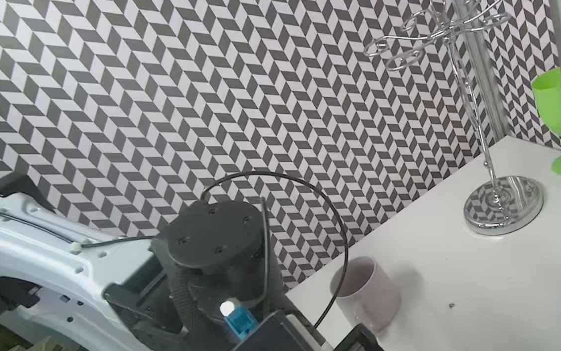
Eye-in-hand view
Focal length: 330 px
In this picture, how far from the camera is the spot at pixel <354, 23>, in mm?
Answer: 675 millimeters
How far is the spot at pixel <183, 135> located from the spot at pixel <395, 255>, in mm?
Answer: 463 millimeters
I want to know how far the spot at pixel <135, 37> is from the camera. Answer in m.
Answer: 0.664 meters
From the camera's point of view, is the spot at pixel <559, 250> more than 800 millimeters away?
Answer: no
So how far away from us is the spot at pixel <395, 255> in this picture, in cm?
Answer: 60.4 centimeters
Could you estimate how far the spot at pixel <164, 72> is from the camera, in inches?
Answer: 26.8 inches
